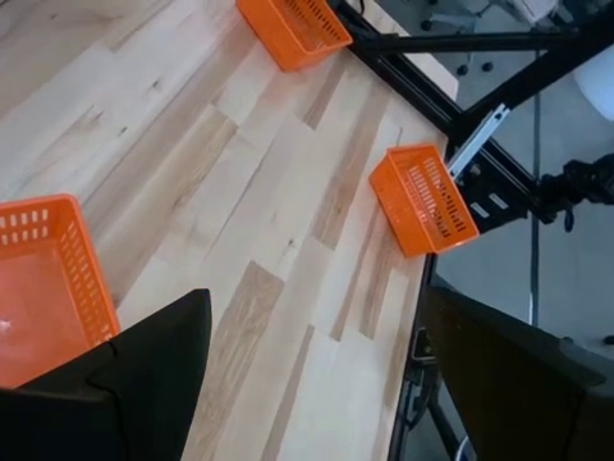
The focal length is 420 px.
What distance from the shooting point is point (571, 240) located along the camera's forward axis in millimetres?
3330

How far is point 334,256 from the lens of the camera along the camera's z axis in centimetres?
52.5

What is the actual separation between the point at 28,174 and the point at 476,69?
2784 millimetres

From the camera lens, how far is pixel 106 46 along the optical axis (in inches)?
17.63

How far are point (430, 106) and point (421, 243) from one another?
12.72 inches

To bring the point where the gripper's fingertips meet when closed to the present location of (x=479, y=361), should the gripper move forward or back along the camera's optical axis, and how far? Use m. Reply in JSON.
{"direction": "back", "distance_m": 0.026}

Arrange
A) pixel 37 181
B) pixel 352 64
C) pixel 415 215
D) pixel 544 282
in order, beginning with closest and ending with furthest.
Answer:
1. pixel 37 181
2. pixel 415 215
3. pixel 352 64
4. pixel 544 282

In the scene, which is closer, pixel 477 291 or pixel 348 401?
pixel 348 401

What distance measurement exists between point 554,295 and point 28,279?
3.199 meters

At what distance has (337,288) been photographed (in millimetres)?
508

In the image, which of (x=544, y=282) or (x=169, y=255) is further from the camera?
(x=544, y=282)

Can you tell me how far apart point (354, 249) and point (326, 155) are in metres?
0.140

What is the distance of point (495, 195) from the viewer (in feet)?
2.883

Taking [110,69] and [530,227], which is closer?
[110,69]

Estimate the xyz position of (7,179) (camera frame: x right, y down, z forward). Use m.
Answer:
(-0.260, -0.044, 0.341)

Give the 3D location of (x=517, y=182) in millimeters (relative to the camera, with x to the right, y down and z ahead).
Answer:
(422, -97, 861)

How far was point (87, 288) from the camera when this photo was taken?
12.48 inches

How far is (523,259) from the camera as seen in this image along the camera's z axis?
2.824 m

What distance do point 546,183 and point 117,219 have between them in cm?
84.7

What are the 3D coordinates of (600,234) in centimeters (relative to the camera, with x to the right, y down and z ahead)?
(246.9, 3.9, 363.1)

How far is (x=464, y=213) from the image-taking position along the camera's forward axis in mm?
635

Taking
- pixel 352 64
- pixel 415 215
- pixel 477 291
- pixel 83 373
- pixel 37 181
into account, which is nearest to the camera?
pixel 83 373

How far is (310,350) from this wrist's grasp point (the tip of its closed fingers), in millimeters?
361

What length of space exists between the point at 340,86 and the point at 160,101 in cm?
31.4

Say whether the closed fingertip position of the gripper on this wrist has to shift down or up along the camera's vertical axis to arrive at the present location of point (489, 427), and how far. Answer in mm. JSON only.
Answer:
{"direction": "down", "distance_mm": 18}

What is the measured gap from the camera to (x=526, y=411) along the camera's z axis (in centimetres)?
7.1

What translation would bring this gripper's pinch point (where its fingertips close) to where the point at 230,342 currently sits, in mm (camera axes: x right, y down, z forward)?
(-78, 90, 294)
